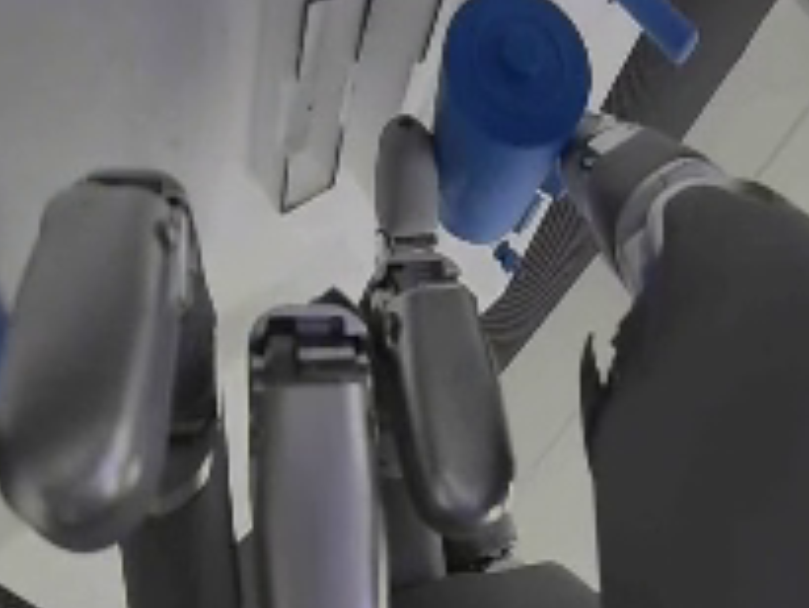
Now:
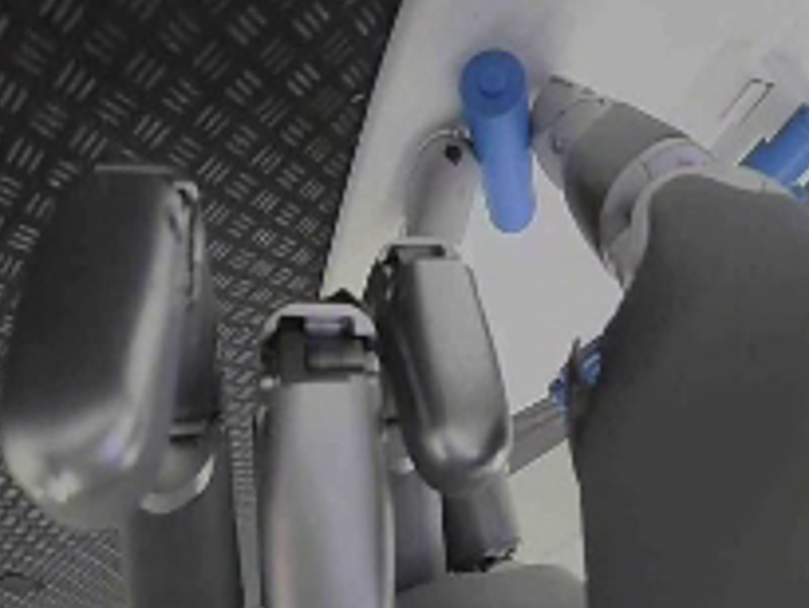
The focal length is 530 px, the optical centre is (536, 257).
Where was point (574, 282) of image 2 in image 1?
hidden
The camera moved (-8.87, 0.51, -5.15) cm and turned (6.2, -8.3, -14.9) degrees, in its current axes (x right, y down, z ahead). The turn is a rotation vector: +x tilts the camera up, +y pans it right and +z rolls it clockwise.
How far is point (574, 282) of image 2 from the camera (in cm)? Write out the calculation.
Match in image 1: hidden, so can't triangulate
Estimated depth ≈ 23.4 cm
